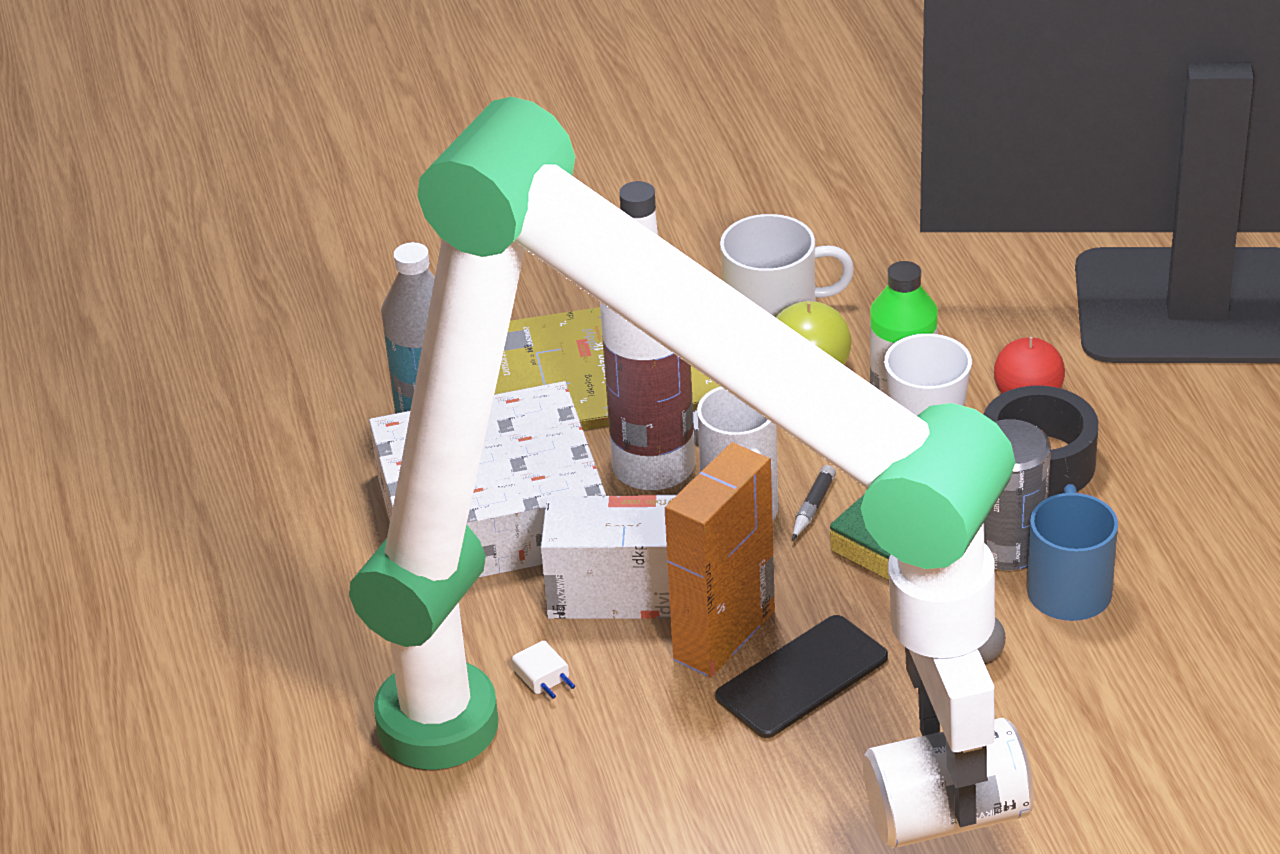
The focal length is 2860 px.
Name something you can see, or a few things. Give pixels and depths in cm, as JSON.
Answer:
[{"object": "marker", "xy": [814, 499], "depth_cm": 251.9}, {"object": "can", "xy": [928, 788], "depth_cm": 205.0}]

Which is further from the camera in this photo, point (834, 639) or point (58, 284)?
point (58, 284)

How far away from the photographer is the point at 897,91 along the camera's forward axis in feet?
9.92

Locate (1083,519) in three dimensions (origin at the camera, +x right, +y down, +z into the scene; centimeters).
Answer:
(37.6, 7.8, 242.2)

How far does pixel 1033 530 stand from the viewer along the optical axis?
2.38 meters

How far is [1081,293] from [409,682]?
2.704ft

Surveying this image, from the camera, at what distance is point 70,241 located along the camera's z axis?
2892 millimetres

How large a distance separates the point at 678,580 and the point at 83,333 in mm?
758

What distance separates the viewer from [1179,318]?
2691mm

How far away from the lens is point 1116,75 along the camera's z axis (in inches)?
100.48

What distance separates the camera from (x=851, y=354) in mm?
2692

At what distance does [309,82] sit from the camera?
3.09 m

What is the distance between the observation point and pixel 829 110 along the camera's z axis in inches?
118.24

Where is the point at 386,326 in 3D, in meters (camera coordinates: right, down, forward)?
(-0.226, -0.089, 2.543)

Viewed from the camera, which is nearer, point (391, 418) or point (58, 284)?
point (391, 418)

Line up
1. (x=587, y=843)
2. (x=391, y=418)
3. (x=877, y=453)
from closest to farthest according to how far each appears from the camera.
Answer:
(x=877, y=453) → (x=587, y=843) → (x=391, y=418)

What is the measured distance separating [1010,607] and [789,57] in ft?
2.87

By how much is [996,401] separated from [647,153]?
1.880 feet
